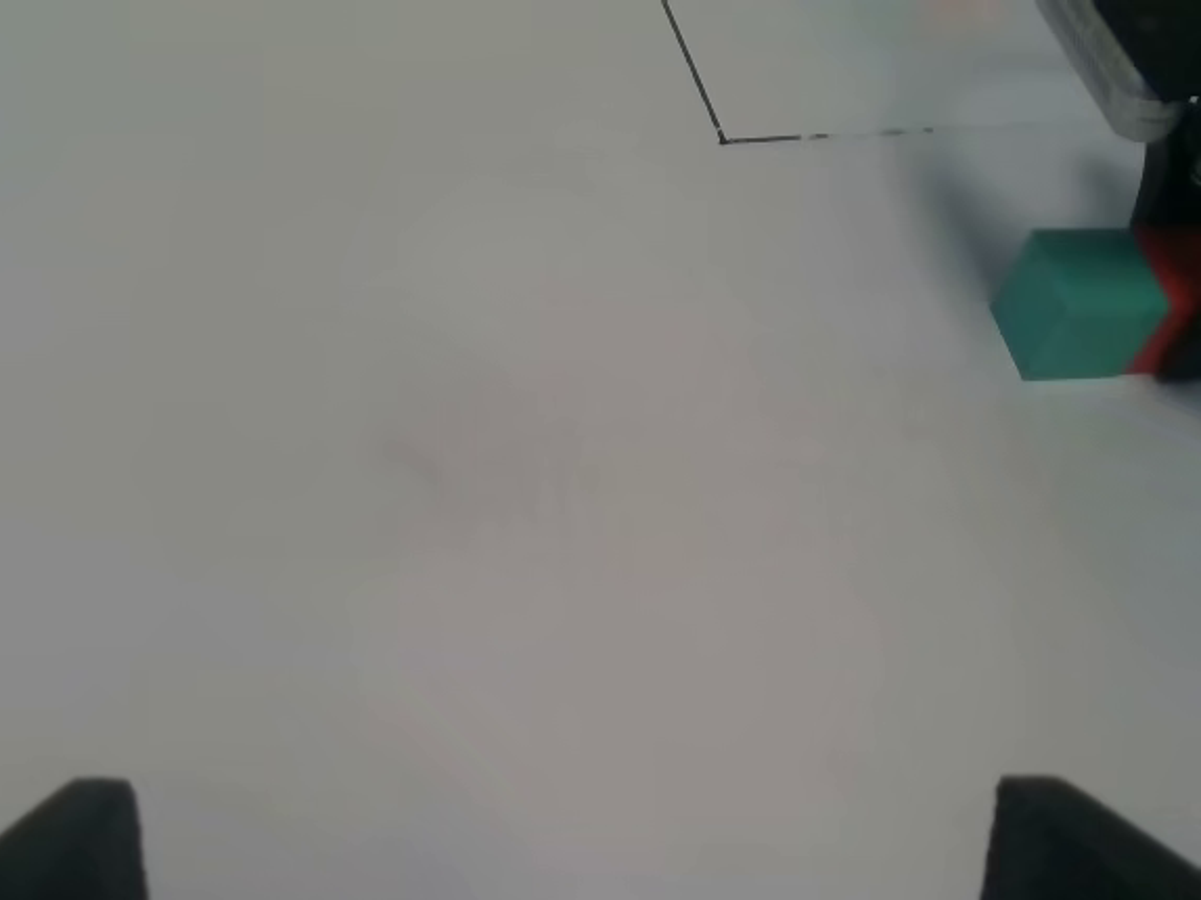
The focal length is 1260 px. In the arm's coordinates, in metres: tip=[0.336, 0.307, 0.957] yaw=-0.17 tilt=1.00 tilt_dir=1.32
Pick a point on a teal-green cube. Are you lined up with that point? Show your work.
Teal-green cube: pixel (1082, 302)
Going straight down, the gripper lands: below the picture
Error right in the picture ≈ 0.215 m
Error up in the picture ≈ 0.268 m
Picture right, in the arm's axes = (cos(yaw), sin(yaw)) = (cos(-0.17), sin(-0.17)) = (0.986, -0.169)
Picture up, in the arm's axes = (-sin(yaw), cos(yaw)) = (0.169, 0.986)
Move = error right · picture right + error up · picture up = 0.215 · (0.986, -0.169) + 0.268 · (0.169, 0.986) = (0.257, 0.228) m
New position = tip + move = (0.336, 0.307) + (0.257, 0.228) = (0.593, 0.535) m
Length of the move = √(0.257² + 0.228²) = 0.344 m
Lined up (within 0.02 m)? 0.344 ≥ 0.02, so no
